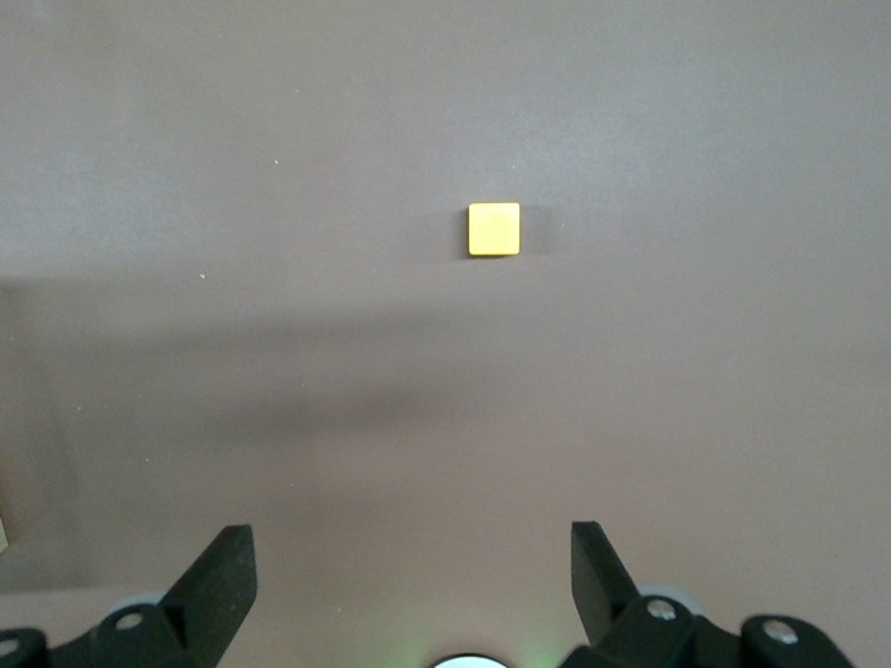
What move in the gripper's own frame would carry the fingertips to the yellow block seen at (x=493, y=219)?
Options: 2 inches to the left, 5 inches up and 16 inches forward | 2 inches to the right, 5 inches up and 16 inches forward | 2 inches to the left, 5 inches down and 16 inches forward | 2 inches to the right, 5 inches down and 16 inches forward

2 inches to the right, 5 inches up and 16 inches forward

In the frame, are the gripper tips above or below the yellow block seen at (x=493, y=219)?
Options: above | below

below

